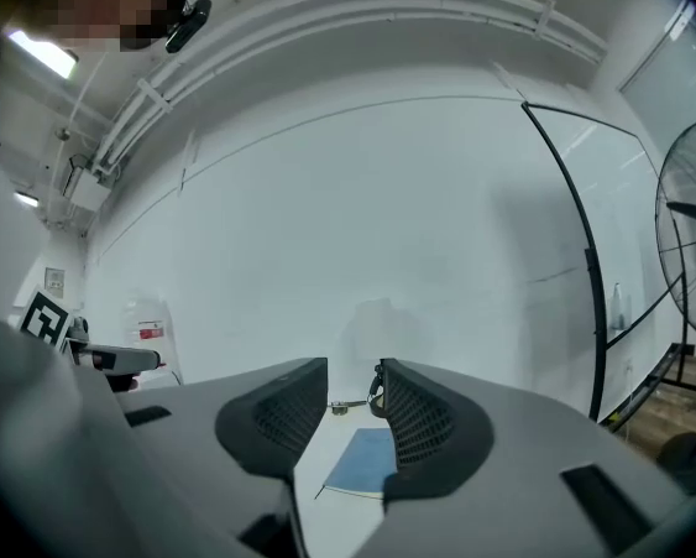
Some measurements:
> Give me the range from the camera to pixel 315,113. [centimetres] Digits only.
91.1
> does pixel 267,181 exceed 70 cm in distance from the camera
Yes
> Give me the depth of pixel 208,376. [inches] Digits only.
34.3
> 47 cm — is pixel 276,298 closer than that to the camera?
No
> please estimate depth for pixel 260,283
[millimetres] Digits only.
844
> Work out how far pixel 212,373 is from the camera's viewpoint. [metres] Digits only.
0.866
